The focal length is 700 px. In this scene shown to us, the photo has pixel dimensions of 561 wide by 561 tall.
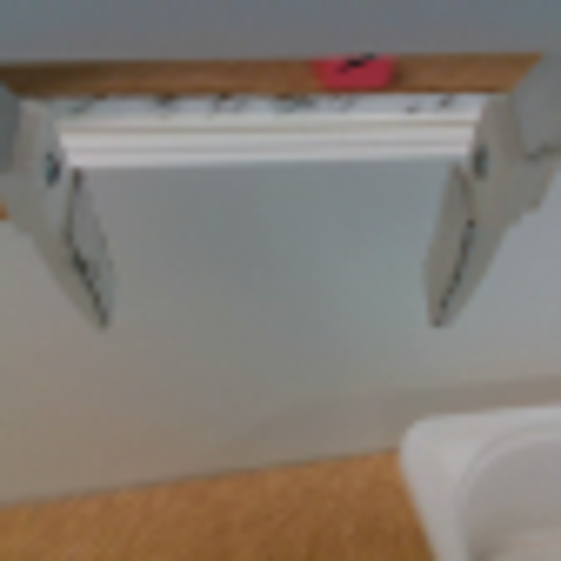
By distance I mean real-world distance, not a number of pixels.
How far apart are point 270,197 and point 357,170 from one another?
48 millimetres

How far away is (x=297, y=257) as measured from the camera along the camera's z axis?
1.123 feet

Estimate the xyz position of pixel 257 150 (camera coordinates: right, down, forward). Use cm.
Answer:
(-1.5, -6.6, 35.3)

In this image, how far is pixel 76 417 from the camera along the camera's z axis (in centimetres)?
37.1

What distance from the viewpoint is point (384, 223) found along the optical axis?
34.1 cm

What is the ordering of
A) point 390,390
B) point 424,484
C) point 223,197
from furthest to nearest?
point 390,390
point 424,484
point 223,197

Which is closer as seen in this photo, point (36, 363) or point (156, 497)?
point (36, 363)

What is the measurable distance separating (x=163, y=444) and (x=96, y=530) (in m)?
0.055

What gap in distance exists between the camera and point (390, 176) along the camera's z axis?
0.345 meters

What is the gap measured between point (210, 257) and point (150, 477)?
0.476 feet

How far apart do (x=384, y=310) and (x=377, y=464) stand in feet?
0.339

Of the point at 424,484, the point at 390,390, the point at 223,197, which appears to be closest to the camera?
the point at 223,197

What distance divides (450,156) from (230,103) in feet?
0.387

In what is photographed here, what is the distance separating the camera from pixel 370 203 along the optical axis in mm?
337

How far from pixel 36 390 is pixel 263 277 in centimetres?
12.8

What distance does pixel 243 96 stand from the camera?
1.223 feet

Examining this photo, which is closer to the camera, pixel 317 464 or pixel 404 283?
pixel 404 283

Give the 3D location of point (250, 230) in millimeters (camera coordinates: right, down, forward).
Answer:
(-17, -24, 328)

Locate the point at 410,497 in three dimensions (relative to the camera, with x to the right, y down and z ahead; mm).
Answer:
(70, 123, 402)

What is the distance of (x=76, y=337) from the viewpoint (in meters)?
0.342

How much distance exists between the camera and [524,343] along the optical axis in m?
0.417

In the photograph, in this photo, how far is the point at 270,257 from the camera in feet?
1.113
